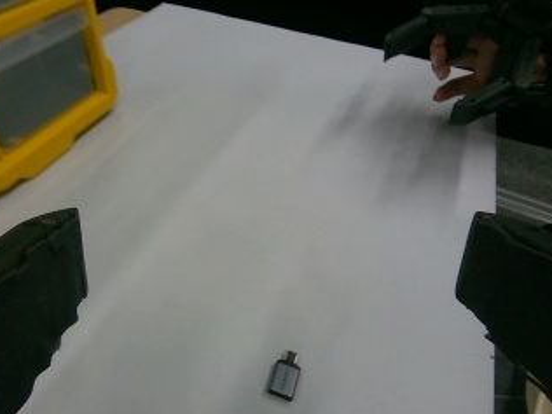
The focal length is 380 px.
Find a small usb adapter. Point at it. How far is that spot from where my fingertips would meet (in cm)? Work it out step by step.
Where the fingertips would meet: pixel (268, 235), depth ≈ 11.4 cm
Small usb adapter: pixel (283, 378), depth ≈ 21.3 cm
Forward = object depth − fingertip depth = 21.3 − 11.4 = 9.9 cm
Right of the fingertips ≈ 1.7 cm
Down from the fingertips ≈ 8.7 cm
Straight-line distance = √(forward² + right² + down²) = √(9.9² + 1.7² + 8.7²) = 13.3 cm
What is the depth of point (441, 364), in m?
0.228
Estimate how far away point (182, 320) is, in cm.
23.9
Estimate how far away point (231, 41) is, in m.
0.520
